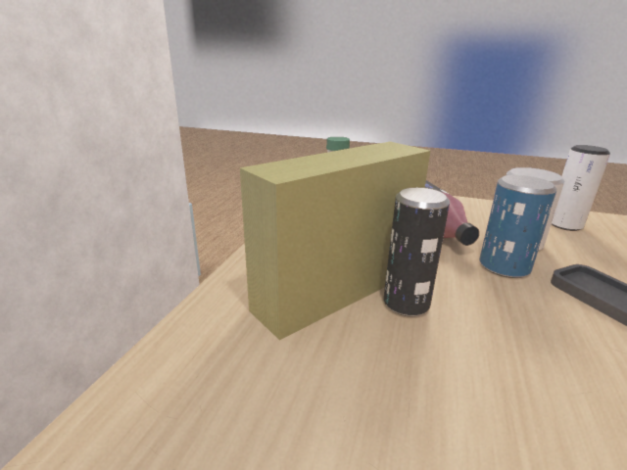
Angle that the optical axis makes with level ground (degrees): 26
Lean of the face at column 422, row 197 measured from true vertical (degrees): 89
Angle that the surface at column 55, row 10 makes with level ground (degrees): 90
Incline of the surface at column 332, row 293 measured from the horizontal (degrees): 90
